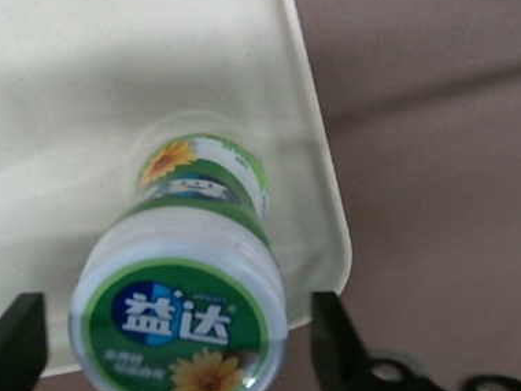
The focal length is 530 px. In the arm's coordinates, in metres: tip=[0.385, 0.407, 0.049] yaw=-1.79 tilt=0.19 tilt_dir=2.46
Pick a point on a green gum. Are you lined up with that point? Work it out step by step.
Green gum: pixel (178, 323)
Going straight down, the gripper lands at: (182, 304)
Error right in the picture ≈ 0.003 m
Error up in the picture ≈ 0.013 m, ignoring height (the point only appears below the landing spot because of the viewpoint)
Picture right, in the arm's axes = (cos(yaw), sin(yaw)) = (cos(-1.79), sin(-1.79)) = (-0.217, -0.976)
Picture up, in the arm's axes = (-sin(yaw), cos(yaw)) = (0.976, -0.217)
Move = error right × picture right + error up × picture up = 0.003 × (-0.217, -0.976) + 0.013 × (0.976, -0.217) = (0.012, -0.006) m
New position = tip + move = (0.385, 0.407) + (0.012, -0.006) = (0.397, 0.401) m
Length of the move = √(0.012² + (-0.006)²) = 0.013 m
Lined up (within 0.02 m)? 0.013 < 0.02, so yes
